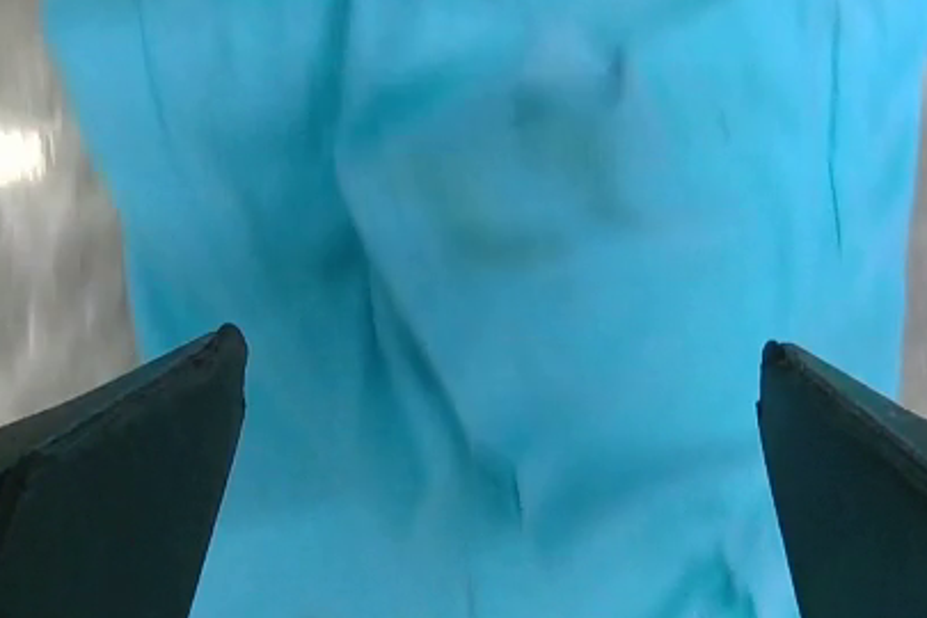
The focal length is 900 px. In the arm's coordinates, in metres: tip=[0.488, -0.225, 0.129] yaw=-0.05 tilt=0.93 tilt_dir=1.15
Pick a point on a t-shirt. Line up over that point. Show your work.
T-shirt: pixel (495, 85)
Where the gripper would land: (347, 299)
Error right in the picture ≈ 0.039 m
Error up in the picture ≈ 0.059 m
Picture right, in the arm's axes = (cos(yaw), sin(yaw)) = (cos(-0.05), sin(-0.05)) = (0.999, -0.050)
Picture up, in the arm's axes = (-sin(yaw), cos(yaw)) = (0.050, 0.999)
Move = error right × picture right + error up × picture up = 0.039 × (0.999, -0.050) + 0.059 × (0.050, 0.999) = (0.042, 0.057) m
Goal = tip + move = (0.488, -0.225) + (0.042, 0.057) = (0.530, -0.168) m
Length of the move = √(0.042² + 0.057²) = 0.071 m
Lined up to begin with (within 0.02 m)? 0.071 ≥ 0.02, so no
